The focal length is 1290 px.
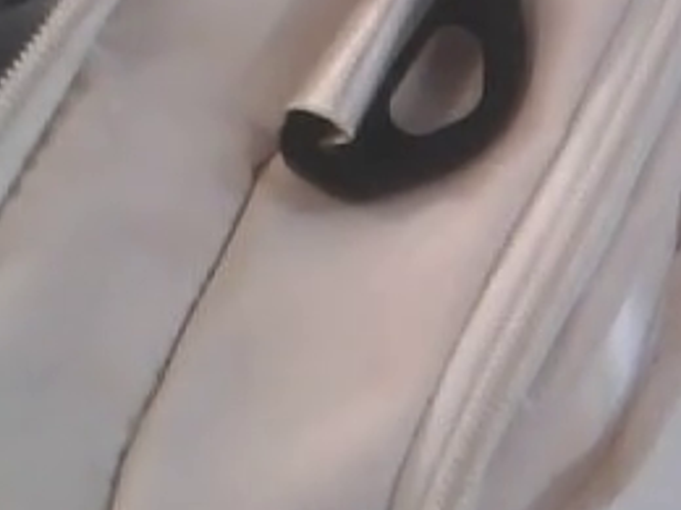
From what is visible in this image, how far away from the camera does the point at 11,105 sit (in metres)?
0.18

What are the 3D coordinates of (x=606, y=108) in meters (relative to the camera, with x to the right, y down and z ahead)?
(0.041, -0.023, 0.200)

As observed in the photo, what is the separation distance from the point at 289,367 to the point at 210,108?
0.04m

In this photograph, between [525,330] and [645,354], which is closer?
[525,330]

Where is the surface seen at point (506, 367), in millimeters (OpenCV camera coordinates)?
(24, 16, 187)

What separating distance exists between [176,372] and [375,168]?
0.145 feet

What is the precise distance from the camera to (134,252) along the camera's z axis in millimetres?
192

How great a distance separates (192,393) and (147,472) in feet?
0.05

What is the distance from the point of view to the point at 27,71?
18.4cm

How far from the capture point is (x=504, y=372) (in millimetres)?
187

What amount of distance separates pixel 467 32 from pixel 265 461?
0.250ft

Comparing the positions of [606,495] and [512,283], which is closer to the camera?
[512,283]

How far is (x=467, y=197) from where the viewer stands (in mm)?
199

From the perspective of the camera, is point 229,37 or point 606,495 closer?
point 229,37

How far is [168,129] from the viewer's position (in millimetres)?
198

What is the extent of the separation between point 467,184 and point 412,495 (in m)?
0.05

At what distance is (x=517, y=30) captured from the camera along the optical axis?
0.20 meters

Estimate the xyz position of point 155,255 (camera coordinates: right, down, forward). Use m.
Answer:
(-0.028, 0.000, 0.194)

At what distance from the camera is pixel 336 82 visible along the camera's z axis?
192mm

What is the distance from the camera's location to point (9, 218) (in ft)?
0.61

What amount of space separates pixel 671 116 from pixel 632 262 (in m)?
0.03
